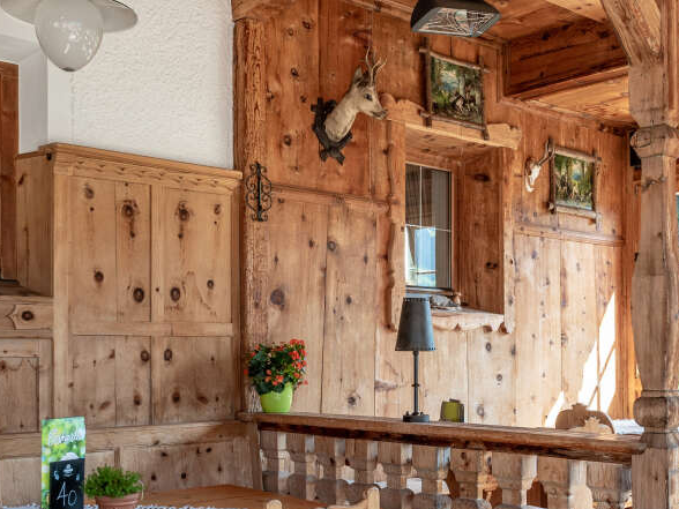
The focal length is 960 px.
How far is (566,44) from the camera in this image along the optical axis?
564 cm

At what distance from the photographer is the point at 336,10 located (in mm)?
5177

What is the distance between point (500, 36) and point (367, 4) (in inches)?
40.5

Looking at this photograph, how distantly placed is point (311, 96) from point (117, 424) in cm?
193

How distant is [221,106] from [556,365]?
285 centimetres

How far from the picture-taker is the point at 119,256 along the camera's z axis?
13.8 feet

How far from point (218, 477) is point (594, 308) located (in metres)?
3.18

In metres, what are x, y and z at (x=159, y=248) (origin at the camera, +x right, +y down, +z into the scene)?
(-0.78, -0.01, 4.33)

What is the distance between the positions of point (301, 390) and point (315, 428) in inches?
30.1

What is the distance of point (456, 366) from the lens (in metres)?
5.54

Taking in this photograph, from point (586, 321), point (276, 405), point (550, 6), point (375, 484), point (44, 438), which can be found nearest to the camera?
point (44, 438)

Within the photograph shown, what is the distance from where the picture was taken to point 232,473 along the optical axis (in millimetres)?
4438

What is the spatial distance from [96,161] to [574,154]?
136 inches

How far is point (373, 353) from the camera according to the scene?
5103 millimetres

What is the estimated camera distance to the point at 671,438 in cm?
289

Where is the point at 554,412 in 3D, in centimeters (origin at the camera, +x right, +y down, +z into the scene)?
(141, 103, 610)

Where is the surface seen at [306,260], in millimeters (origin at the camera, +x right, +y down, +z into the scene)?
(-157, 38, 4843)

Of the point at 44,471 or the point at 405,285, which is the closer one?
the point at 44,471

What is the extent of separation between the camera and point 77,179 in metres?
4.08

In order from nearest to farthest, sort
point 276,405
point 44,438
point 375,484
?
point 44,438, point 375,484, point 276,405

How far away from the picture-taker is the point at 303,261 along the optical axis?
483 cm

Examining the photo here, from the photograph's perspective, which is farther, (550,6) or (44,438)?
(550,6)
